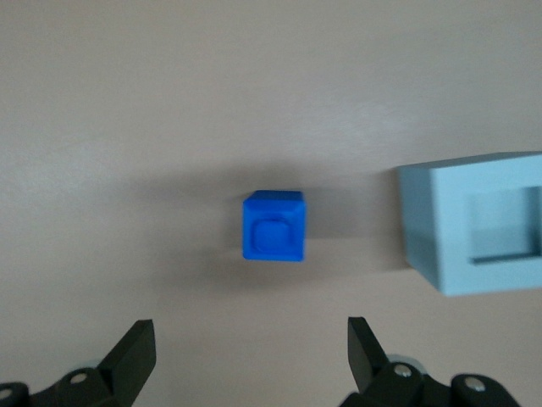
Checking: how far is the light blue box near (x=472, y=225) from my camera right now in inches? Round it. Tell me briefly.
9 in from the camera.

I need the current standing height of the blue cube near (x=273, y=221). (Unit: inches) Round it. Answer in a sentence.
Its top is 3 in up.

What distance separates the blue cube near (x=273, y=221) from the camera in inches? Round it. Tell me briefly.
Roughly 9 in from the viewpoint.

